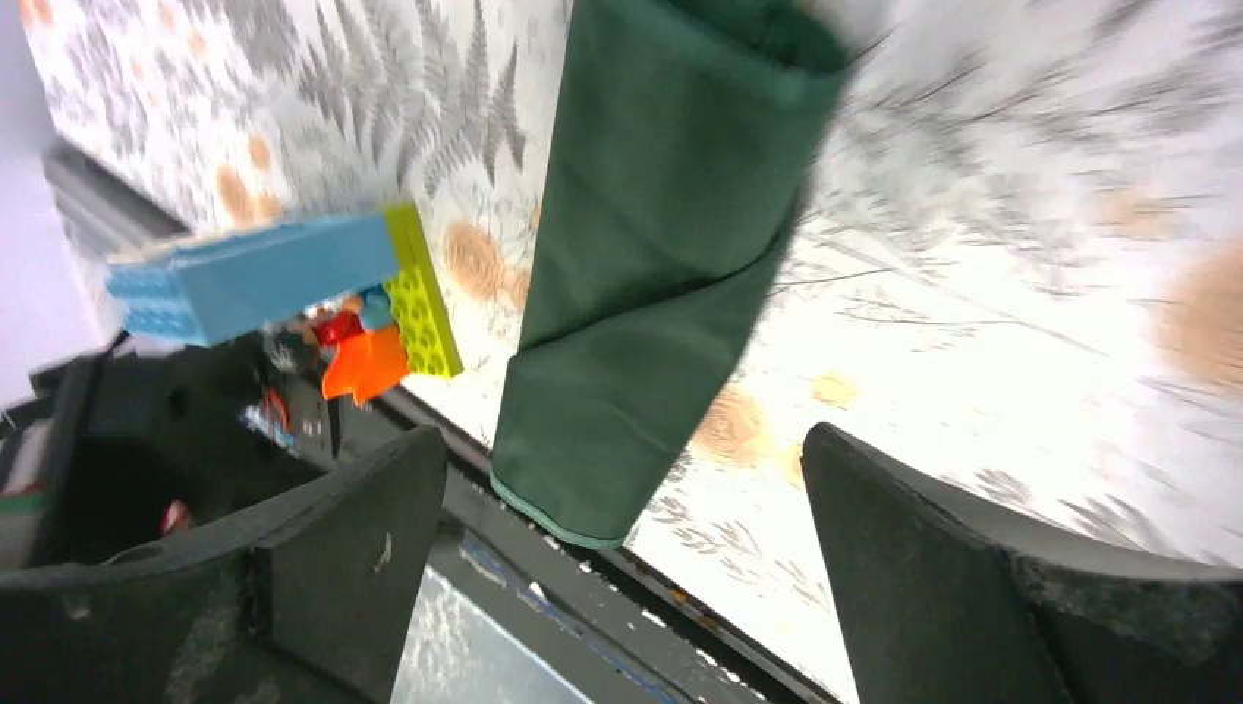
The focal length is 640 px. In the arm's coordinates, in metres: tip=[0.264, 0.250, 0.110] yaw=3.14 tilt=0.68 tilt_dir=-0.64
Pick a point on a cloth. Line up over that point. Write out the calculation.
Cloth: pixel (701, 79)
Spot straight below the gripper: (791, 289)
Offset right in the picture ≈ -0.021 m
Offset up in the picture ≈ 0.071 m
Picture right, in the arm's axes = (cos(yaw), sin(yaw)) = (cos(3.14), sin(3.14)) = (-1.000, 0.002)
Picture up, in the arm's axes = (-sin(yaw), cos(yaw)) = (-0.002, -1.000)
Move = offset right × picture right + offset up × picture up = -0.021 × (-1.000, 0.002) + 0.071 × (-0.002, -1.000) = (0.021, -0.071) m
New position = tip + move = (0.264, 0.250) + (0.021, -0.071) = (0.285, 0.179) m
Distance to move = √(0.021² + (-0.071)²) = 0.074 m
Lined up to begin with (within 0.02 m)? 0.074 ≥ 0.02, so no
